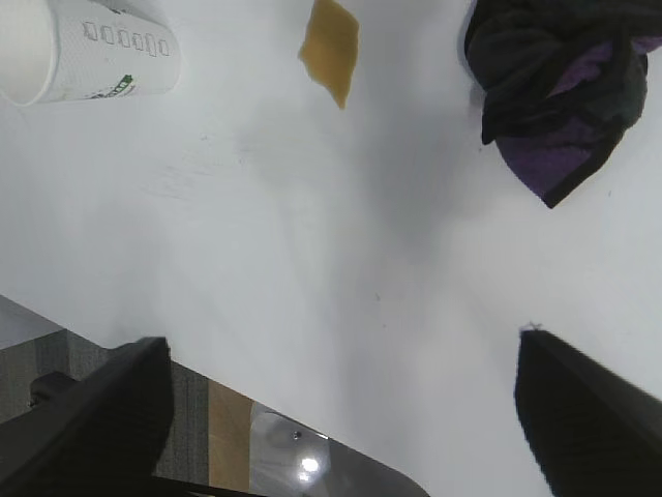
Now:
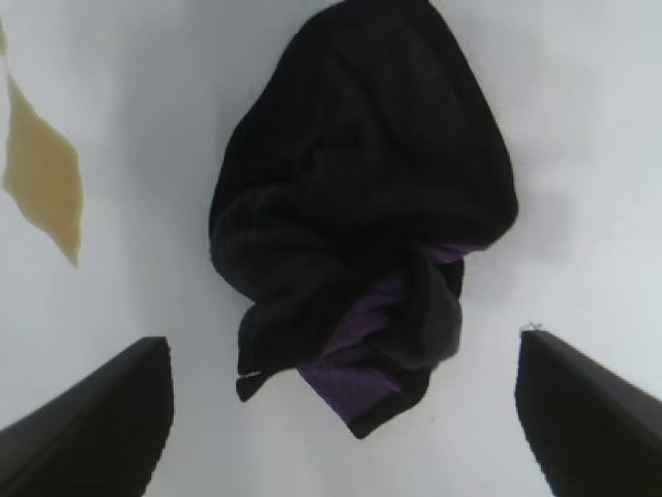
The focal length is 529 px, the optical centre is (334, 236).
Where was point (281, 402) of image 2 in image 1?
[485, 199]
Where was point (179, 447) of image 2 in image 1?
[398, 243]
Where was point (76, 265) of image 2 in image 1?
[342, 108]
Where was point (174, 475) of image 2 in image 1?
[390, 265]
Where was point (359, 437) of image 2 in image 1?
[550, 207]
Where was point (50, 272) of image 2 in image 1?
[321, 116]
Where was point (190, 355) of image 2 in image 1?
[417, 169]
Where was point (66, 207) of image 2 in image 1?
[343, 66]
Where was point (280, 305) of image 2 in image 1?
[519, 73]
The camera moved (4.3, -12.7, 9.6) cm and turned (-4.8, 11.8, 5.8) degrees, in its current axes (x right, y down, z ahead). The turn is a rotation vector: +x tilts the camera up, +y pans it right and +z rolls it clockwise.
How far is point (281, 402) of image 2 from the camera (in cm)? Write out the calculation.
Same point in image 1: (485, 199)
Lens distortion: small
Without the rotation = (485, 199) rotated by (4.8, -11.8, -5.8) degrees = (367, 147)
Disparity in y = 147 - 402 = -255 px
Pixels from centre = 147 - 236 = -89 px
Depth = (focal length * move down - pixels from centre * move ahead) / disparity = (529 * (-12.7) - (-89) * 9.6) / (-255) = (-6718.3 - (-854.4)) / (-255) = -5863.9 / (-255) = 23.0 cm
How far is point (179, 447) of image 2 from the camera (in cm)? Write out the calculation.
Same point in image 1: (398, 243)
Lens distortion: small
Without the rotation = (398, 243) rotated by (4.8, -11.8, -5.8) degrees = (287, 198)
Disparity in y = 198 - 447 = -249 px
Pixels from centre = 198 - 236 = -38 px
Depth = (focal length * move down - pixels from centre * move ahead) / disparity = (529 * (-12.7) - (-38) * 9.6) / (-249) = (-6718.3 - (-364.8)) / (-249) = -6353.5 / (-249) = 25.5 cm
